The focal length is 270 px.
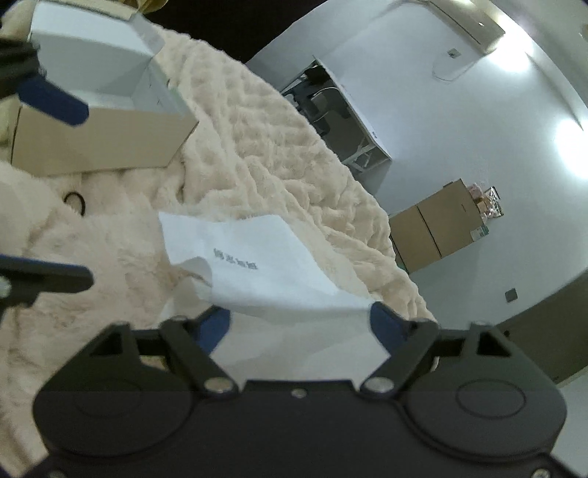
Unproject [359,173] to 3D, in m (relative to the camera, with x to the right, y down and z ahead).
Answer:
(0.514, -0.637, 2.303)

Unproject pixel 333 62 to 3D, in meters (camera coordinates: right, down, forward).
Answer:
(0.359, -1.995, 2.473)

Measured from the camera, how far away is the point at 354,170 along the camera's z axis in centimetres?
214.1

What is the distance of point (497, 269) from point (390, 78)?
1.98 metres

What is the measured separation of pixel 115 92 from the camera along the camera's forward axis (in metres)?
0.39

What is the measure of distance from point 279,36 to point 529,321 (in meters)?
3.40

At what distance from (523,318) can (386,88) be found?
238.8cm

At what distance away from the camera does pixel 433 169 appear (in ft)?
6.71

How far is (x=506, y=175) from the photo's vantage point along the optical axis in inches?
67.77

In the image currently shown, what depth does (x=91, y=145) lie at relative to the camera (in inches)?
9.86

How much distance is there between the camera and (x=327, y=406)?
0.165ft

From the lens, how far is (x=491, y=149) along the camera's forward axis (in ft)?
5.81

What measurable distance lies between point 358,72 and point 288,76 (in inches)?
31.19

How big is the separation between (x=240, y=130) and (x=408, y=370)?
2.623ft

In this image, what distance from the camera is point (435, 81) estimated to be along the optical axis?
6.463 ft

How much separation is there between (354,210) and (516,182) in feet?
5.65

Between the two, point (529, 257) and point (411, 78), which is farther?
point (411, 78)

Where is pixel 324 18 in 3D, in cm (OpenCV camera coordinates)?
(23.8, -228.6, 204.2)

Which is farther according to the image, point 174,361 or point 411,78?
point 411,78

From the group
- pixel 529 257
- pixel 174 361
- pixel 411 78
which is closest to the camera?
pixel 174 361

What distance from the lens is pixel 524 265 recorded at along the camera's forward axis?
5.438ft

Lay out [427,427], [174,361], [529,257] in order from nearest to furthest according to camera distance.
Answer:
[427,427] < [174,361] < [529,257]

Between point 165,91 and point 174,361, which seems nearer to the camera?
point 174,361
